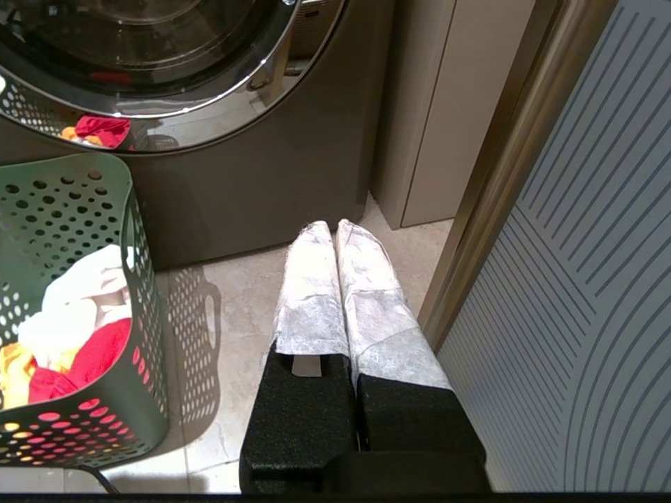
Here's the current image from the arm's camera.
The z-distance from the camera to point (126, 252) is 20.0 in.
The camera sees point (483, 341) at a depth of 20.8 in.
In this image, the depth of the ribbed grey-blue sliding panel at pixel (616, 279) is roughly 13.1 in.
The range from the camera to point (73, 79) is 20.8 in.
